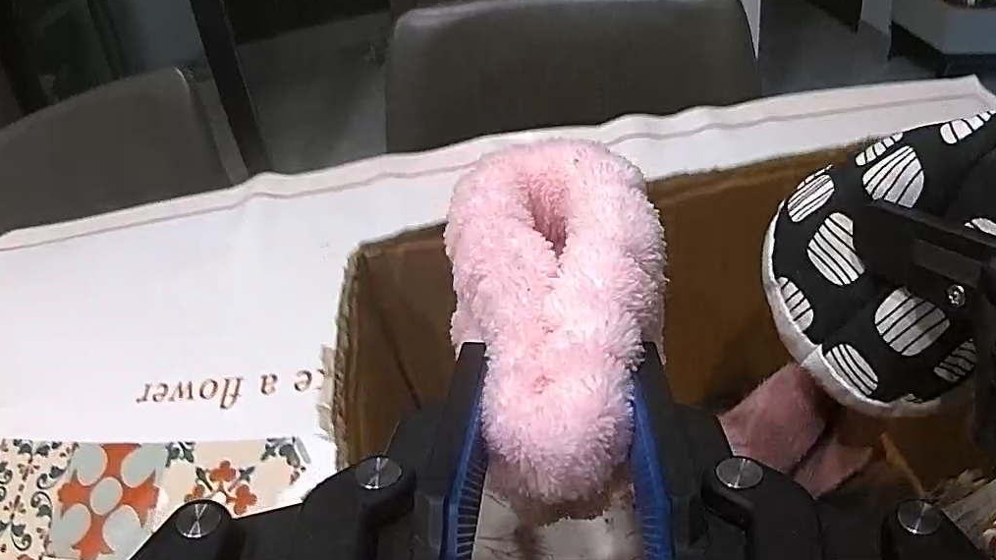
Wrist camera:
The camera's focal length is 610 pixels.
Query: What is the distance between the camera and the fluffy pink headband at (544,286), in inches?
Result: 5 in
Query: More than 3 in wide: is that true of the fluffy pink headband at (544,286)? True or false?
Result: false
